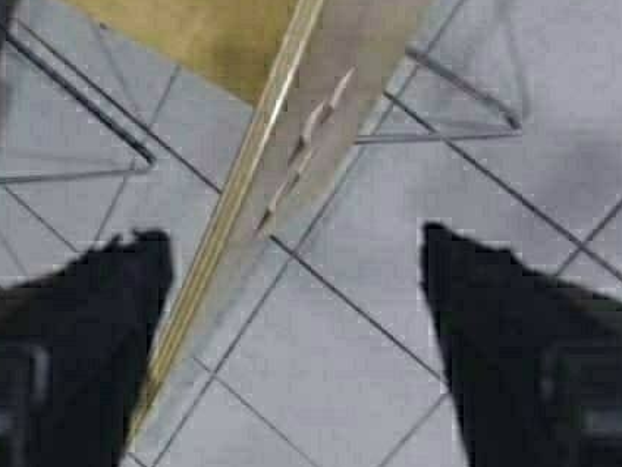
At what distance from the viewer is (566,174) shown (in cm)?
104.5

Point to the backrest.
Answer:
(302,115)

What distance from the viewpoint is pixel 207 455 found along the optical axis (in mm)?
1498

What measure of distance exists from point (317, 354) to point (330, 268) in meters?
0.140

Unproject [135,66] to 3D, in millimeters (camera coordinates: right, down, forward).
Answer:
(-229, -218, 1241)

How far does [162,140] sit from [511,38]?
490mm

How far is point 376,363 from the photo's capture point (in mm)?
1282

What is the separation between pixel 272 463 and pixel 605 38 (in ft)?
2.644

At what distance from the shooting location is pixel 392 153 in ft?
3.763

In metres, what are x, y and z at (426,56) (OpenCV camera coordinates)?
(0.131, -0.202, 1.080)

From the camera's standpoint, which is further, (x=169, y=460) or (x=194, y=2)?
(x=169, y=460)

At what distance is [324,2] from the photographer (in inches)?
10.58

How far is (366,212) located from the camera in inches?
47.17

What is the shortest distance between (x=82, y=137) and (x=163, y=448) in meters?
0.521

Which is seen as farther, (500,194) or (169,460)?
(169,460)

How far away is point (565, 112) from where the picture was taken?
1026mm

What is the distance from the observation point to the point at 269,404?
1400 millimetres

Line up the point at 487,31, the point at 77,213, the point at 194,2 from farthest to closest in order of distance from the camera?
the point at 77,213 → the point at 487,31 → the point at 194,2
